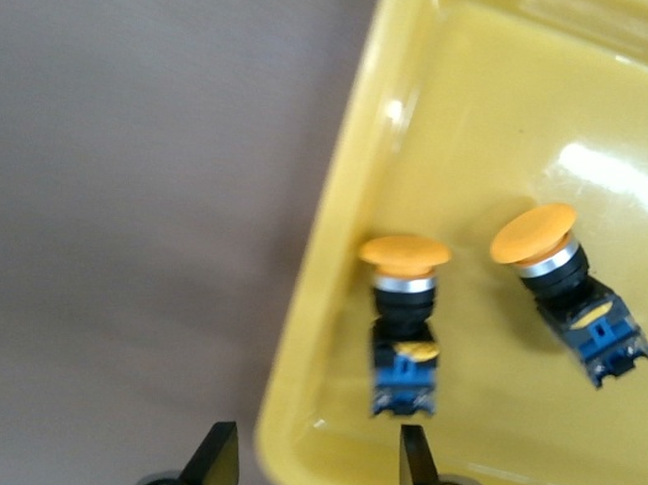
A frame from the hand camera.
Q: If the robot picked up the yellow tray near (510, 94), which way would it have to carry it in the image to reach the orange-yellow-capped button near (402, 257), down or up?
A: down
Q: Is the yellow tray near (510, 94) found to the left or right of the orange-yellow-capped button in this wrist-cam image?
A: right
